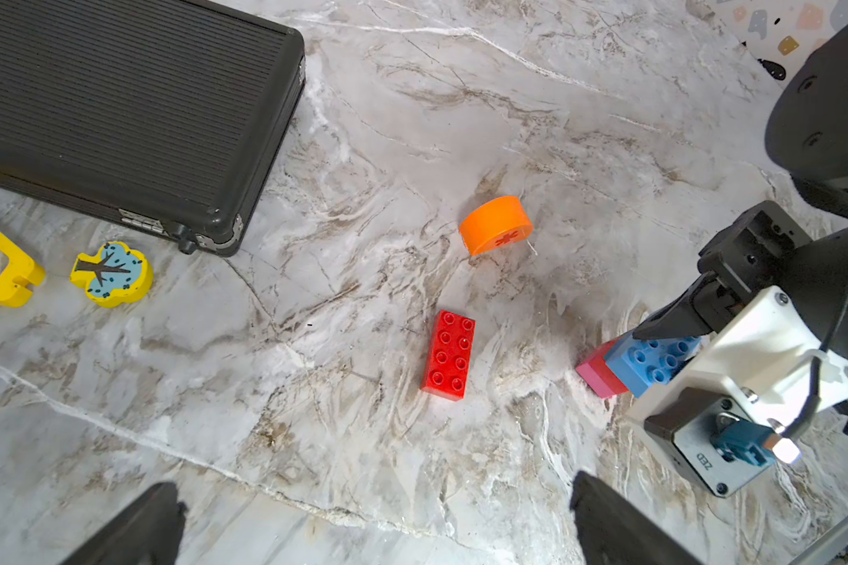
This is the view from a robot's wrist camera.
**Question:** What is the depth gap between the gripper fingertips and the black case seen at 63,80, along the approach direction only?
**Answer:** That'd be 28.9 centimetres.

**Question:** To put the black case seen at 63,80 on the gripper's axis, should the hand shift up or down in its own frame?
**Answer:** Move up.

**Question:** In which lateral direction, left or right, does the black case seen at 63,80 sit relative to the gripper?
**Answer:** Easy: left.

